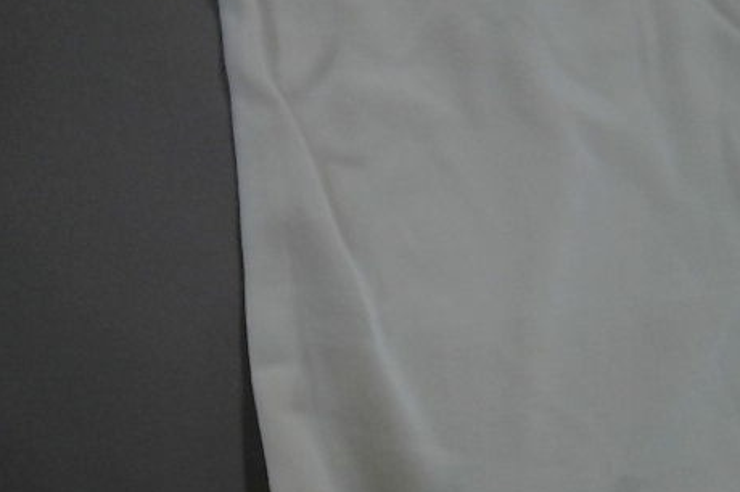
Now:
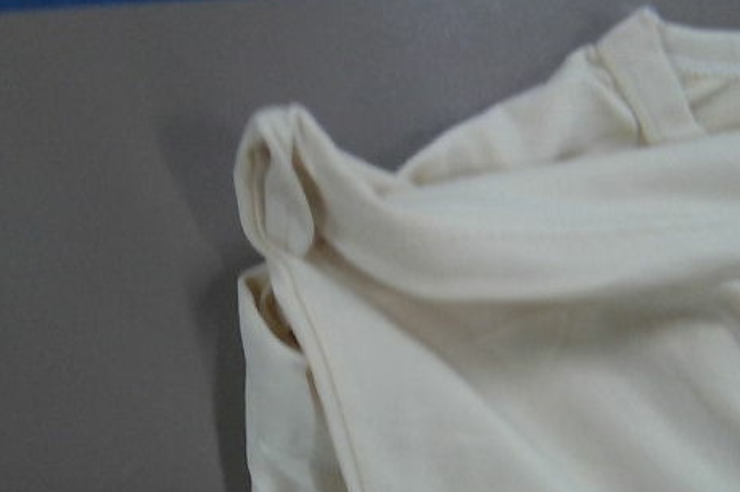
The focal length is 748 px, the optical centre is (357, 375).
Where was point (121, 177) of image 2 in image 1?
out of view
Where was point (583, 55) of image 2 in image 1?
out of view
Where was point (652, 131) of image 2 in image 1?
out of view
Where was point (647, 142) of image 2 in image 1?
out of view
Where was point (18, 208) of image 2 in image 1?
out of view
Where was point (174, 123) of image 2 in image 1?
out of view
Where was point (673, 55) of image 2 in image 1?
out of view
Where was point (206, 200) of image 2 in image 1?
out of view
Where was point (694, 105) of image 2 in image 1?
out of view
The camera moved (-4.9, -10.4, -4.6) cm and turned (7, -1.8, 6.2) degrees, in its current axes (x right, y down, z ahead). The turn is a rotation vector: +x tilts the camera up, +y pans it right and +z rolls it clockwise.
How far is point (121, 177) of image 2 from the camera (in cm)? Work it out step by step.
In image 1: out of view, so can't triangulate
Depth by eye ≈ 20.2 cm
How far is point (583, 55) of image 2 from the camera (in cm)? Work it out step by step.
In image 1: out of view, so can't triangulate
Depth by eye ≈ 22.6 cm
